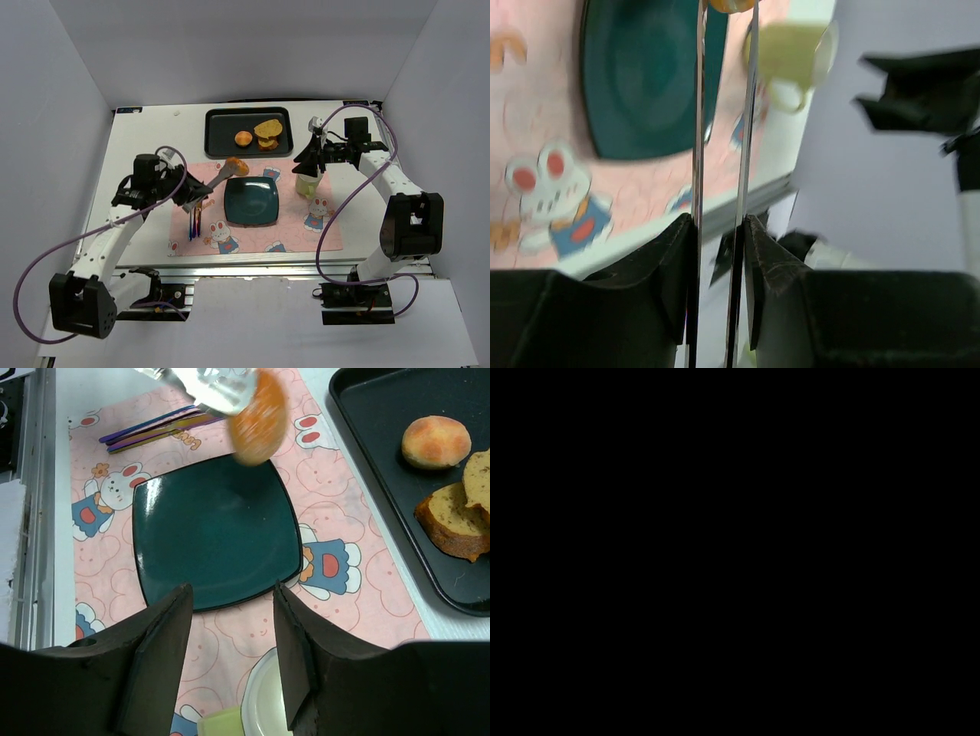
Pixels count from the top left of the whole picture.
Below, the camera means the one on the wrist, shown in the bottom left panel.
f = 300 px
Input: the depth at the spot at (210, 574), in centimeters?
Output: The spot at (210, 574) sits about 32.4 centimeters away.
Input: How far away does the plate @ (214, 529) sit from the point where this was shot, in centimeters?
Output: About 34.5 centimeters from the camera.
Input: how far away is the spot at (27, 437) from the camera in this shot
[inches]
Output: About 18.8 inches.
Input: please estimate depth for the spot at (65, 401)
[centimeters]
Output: The spot at (65, 401) sits about 49.4 centimeters away.
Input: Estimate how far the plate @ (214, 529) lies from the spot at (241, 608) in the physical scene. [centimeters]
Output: I'd say 9.5 centimeters.
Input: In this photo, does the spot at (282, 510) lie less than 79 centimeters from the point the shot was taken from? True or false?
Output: True.
